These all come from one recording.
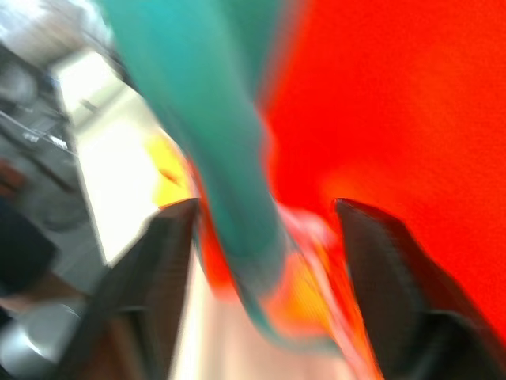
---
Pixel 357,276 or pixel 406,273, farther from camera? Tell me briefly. Seen from the camera, of pixel 357,276 and pixel 406,273 the further one is pixel 357,276.
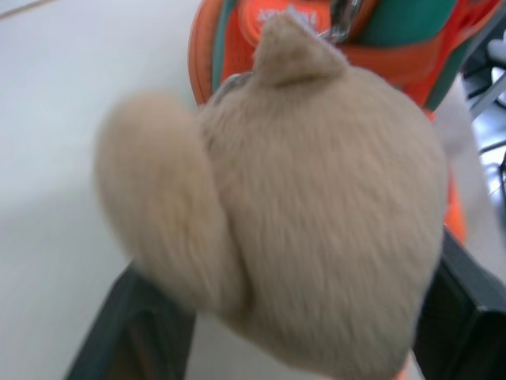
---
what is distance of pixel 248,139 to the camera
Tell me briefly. The z-distance from the camera to pixel 248,139 is 6.3 cm.
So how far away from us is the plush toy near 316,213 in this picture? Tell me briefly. The range from the camera to the plush toy near 316,213 is 5.6 cm.
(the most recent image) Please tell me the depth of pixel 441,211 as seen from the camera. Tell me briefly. Seen from the camera, pixel 441,211 lies at a depth of 6.0 cm.
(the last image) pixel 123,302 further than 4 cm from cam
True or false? True
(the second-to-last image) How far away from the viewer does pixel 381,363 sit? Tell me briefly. Relative to the camera, pixel 381,363 sits at a depth of 7.0 cm.
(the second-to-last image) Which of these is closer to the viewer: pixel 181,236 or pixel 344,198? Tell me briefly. Depth-wise, of pixel 181,236 and pixel 344,198, the nearer is pixel 181,236.
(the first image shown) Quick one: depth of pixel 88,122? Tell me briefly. Measured from the camera, pixel 88,122 is 49.5 cm away.
